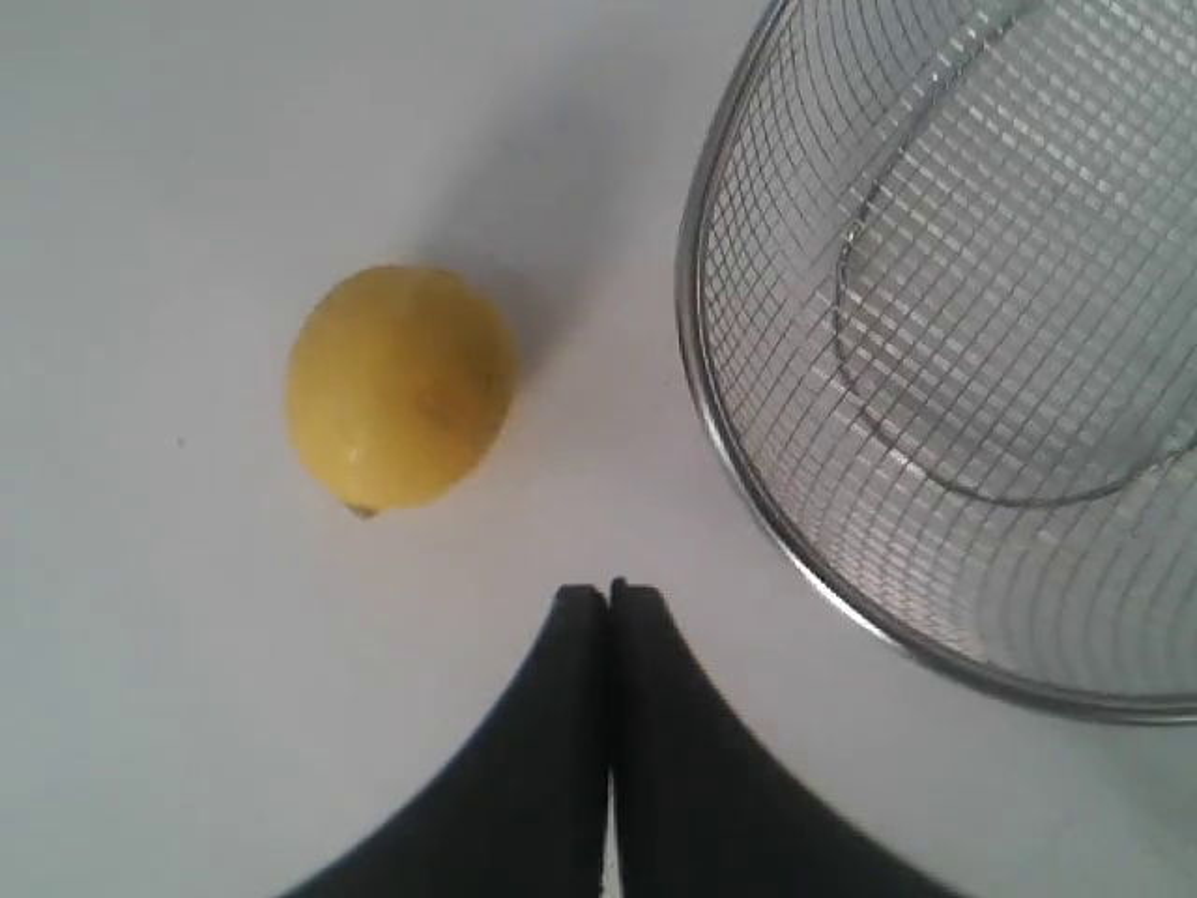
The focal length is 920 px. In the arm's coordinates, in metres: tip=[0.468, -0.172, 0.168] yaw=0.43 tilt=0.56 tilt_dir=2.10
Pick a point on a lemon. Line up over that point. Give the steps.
Lemon: pixel (404, 365)
Where the gripper would land: (633, 617)
Error right in the picture ≈ -0.055 m
Error up in the picture ≈ 0.063 m
Picture right, in the arm's axes = (cos(yaw), sin(yaw)) = (cos(0.43), sin(0.43)) = (0.909, 0.417)
Picture up, in the arm's axes = (-sin(yaw), cos(yaw)) = (-0.417, 0.909)
Move = error right × picture right + error up × picture up = -0.055 × (0.909, 0.417) + 0.063 × (-0.417, 0.909) = (-0.076, 0.034) m
Goal = tip + move = (0.468, -0.172) + (-0.076, 0.034) = (0.392, -0.138) m
Distance to move = √((-0.076)² + 0.034²) = 0.083 m
Lined up before moving (within 0.02 m)? 0.083 ≥ 0.02, so no
